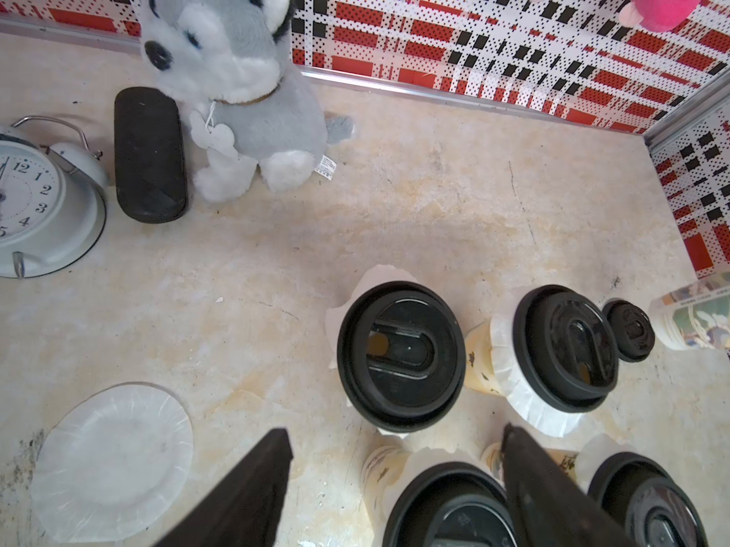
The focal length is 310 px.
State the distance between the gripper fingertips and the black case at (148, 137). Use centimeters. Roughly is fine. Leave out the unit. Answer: 41
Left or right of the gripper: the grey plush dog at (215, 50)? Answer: left
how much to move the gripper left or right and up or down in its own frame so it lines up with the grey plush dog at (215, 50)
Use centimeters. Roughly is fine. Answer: left by 14 and up by 12
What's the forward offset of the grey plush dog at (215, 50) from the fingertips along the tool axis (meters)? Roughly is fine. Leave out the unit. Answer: 0.22
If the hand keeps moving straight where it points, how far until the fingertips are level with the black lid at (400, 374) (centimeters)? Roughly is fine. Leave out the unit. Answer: 8
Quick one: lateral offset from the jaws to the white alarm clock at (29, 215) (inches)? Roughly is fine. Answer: left by 13
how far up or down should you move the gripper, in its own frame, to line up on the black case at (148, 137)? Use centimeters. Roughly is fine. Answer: up by 6
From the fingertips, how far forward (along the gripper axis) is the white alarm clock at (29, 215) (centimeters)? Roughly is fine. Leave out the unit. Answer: 21
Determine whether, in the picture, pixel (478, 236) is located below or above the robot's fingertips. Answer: above
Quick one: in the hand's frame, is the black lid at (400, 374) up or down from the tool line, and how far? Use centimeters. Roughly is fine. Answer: down by 5
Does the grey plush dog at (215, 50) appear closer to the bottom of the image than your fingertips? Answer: no
